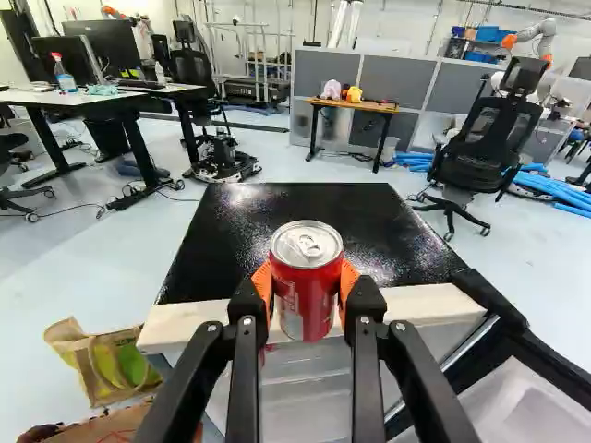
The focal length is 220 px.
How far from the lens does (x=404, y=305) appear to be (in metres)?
0.290

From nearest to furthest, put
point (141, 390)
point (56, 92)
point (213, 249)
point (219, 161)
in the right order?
point (213, 249) → point (141, 390) → point (56, 92) → point (219, 161)

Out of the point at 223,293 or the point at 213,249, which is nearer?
the point at 223,293

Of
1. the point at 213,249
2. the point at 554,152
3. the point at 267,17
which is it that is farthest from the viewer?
the point at 267,17

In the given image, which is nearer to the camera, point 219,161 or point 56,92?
point 56,92

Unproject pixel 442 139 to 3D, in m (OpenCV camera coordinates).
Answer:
(1.159, -0.767, 1.832)

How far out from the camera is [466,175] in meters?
1.626

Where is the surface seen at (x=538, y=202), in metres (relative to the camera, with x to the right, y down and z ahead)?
(2.645, -0.325, 2.426)

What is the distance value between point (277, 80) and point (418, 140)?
3.774m

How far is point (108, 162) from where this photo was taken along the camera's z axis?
2.469 m

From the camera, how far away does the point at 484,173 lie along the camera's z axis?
1.581 metres

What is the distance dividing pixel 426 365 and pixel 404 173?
3.040 metres

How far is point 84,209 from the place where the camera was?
1.731 meters

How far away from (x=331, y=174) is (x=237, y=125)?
2.479m

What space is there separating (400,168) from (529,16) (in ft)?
19.792

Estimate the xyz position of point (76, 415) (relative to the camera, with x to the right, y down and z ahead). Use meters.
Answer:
(-0.819, 0.663, 0.740)

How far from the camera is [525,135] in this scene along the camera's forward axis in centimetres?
137.2

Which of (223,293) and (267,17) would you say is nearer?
(223,293)

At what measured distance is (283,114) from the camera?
4.902 meters

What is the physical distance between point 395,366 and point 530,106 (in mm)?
1881

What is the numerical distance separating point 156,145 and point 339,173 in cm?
251.7

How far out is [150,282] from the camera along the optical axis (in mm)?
1227

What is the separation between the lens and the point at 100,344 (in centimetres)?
72.8
